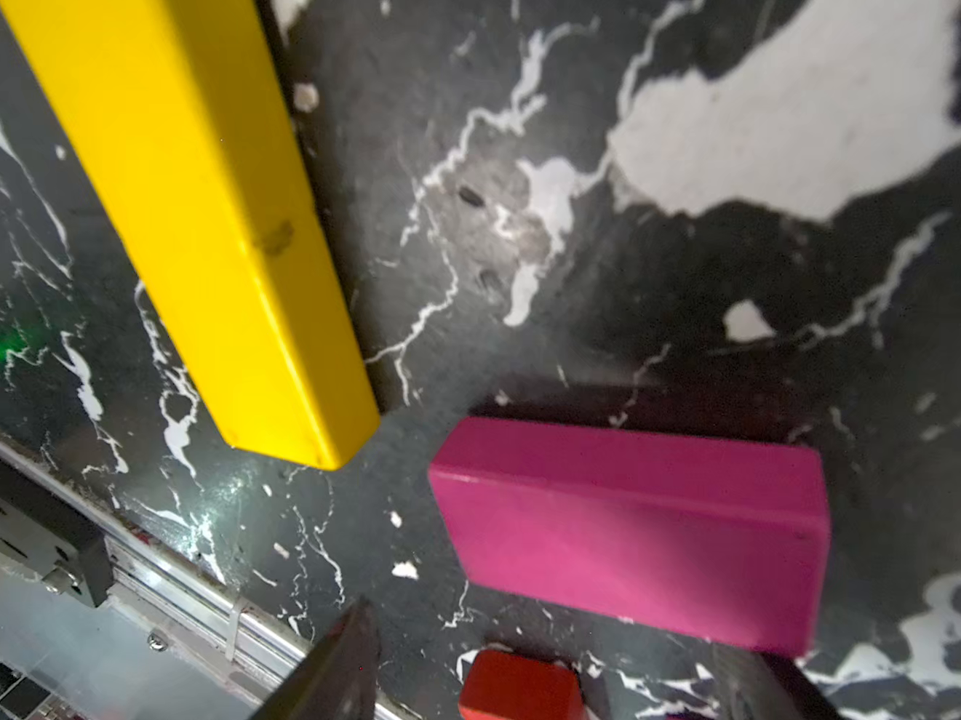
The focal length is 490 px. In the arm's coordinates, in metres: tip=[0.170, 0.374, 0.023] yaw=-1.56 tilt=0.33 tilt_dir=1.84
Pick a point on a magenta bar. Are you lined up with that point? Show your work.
Magenta bar: at (631, 531)
Where the gripper would land: (570, 564)
Error right in the picture: about 0.013 m
Error up in the picture: about 0.033 m
Picture right, in the arm's axes = (cos(yaw), sin(yaw)) = (cos(-1.56), sin(-1.56)) = (0.011, -1.000)
Picture up, in the arm's axes = (-sin(yaw), cos(yaw)) = (1.000, 0.011)
Move = error right * picture right + error up * picture up = 0.013 * (0.011, -1.000) + 0.033 * (1.000, 0.011) = (0.033, -0.013) m
Goal = tip + move = (0.170, 0.374) + (0.033, -0.013) = (0.203, 0.361) m
Distance to move = sqrt(0.033^2 + (-0.013)^2) = 0.035 m
Lined up (within 0.02 m)? 0.035 >= 0.02, so no
